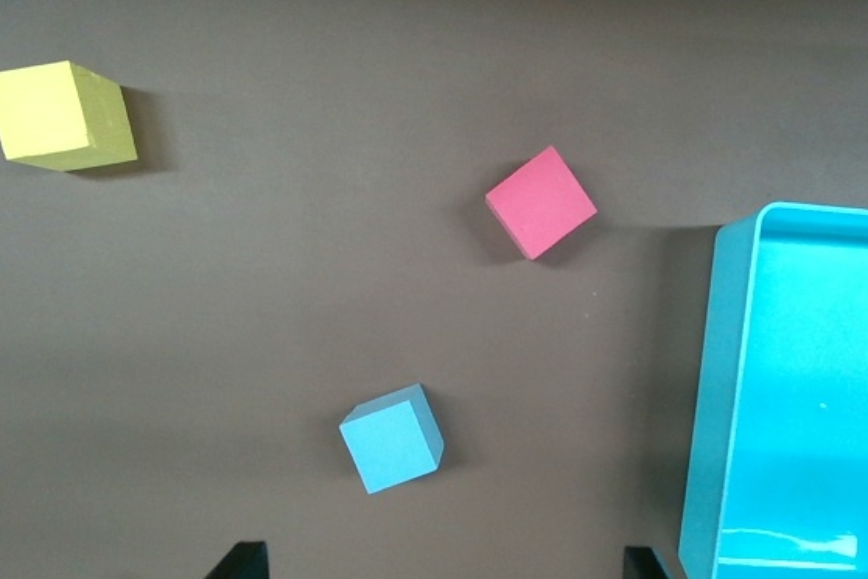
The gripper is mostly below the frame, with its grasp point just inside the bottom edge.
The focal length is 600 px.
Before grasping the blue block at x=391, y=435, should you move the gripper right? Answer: No.
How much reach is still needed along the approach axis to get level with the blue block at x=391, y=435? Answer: 291 millimetres.
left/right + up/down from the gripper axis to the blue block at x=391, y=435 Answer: 62 millimetres to the left / 46 millimetres down.
